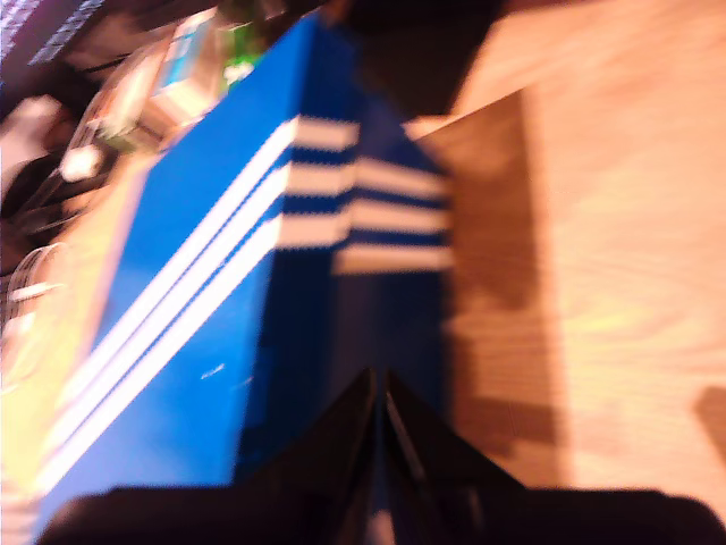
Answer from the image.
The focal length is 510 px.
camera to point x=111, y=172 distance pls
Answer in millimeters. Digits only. 781
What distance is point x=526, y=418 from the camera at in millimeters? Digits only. 245
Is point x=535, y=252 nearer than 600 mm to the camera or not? yes
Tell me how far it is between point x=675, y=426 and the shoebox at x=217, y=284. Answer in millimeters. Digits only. 195
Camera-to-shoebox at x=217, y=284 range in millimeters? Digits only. 217
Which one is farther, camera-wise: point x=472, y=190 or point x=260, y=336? point x=472, y=190
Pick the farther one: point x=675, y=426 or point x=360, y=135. point x=360, y=135
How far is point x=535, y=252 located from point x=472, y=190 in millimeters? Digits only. 67
